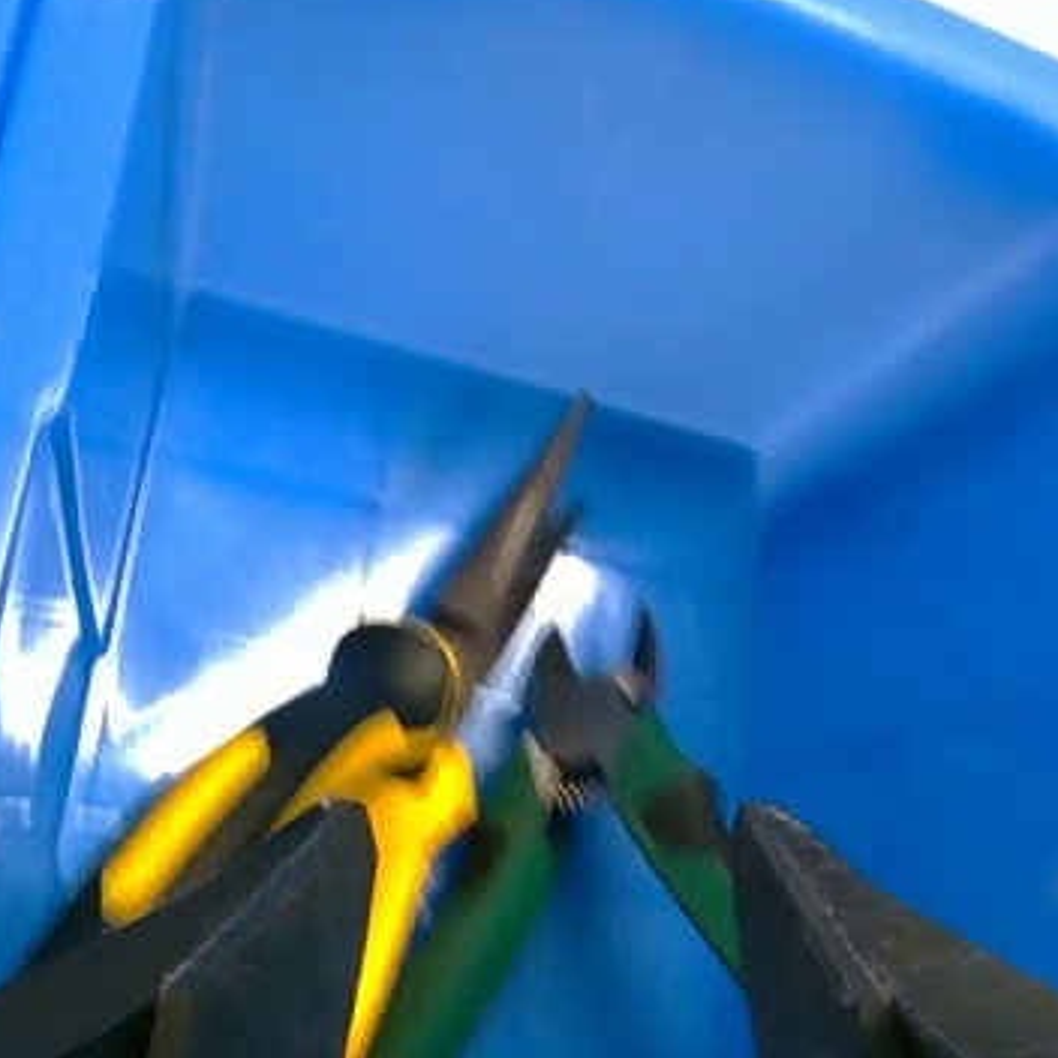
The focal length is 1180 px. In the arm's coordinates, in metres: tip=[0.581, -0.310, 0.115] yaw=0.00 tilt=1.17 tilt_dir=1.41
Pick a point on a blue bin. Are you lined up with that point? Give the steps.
Blue bin: at (975, 374)
Spot straight below the gripper: (436, 866)
Gap right in the picture: about 0.076 m
Gap up in the picture: about 0.079 m
Picture right, in the arm's axes = (cos(yaw), sin(yaw)) = (cos(0.00), sin(0.00)) = (1.000, 0.000)
Picture up, in the arm's axes = (-sin(yaw), cos(yaw)) = (0.000, 1.000)
Move = gap right * picture right + gap up * picture up = 0.076 * (1.000, 0.000) + 0.079 * (0.000, 1.000) = (0.076, 0.079) m
Target = tip + move = (0.581, -0.310) + (0.076, 0.079) = (0.657, -0.231) m
Distance to move = sqrt(0.076^2 + 0.079^2) = 0.110 m
Lined up (within 0.02 m)? 0.110 >= 0.02, so no
